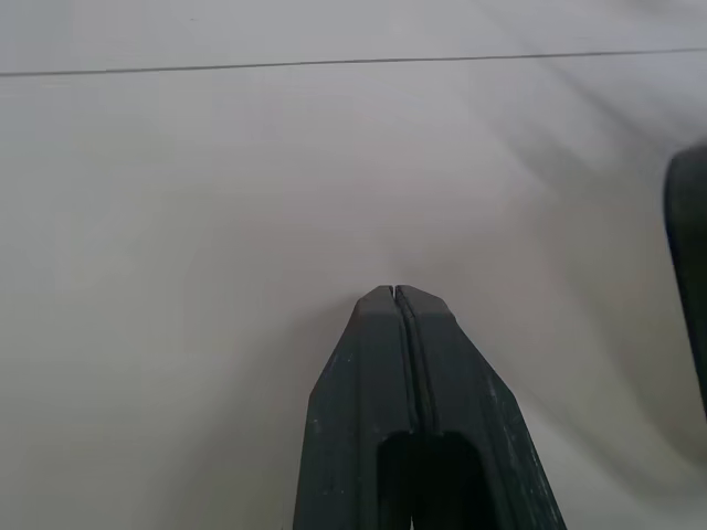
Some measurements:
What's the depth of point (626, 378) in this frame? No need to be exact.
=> 0.10 metres.
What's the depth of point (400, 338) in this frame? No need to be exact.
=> 0.07 metres.
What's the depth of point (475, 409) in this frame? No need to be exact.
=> 0.06 metres.
